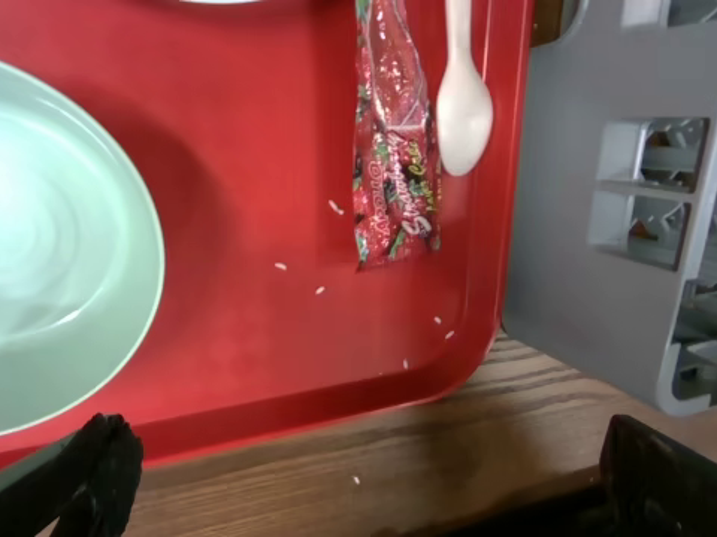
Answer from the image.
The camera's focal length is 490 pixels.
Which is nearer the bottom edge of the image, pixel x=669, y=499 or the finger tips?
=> Pixel x=669, y=499
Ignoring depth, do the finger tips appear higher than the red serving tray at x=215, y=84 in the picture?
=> No
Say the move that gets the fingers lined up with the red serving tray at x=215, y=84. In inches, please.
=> Left by 2.4 inches, up by 2.1 inches
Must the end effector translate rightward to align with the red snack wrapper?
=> Yes
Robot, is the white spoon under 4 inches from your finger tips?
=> No
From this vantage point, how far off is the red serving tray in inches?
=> 7.7 inches
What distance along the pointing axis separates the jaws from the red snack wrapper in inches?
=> 6.1 inches
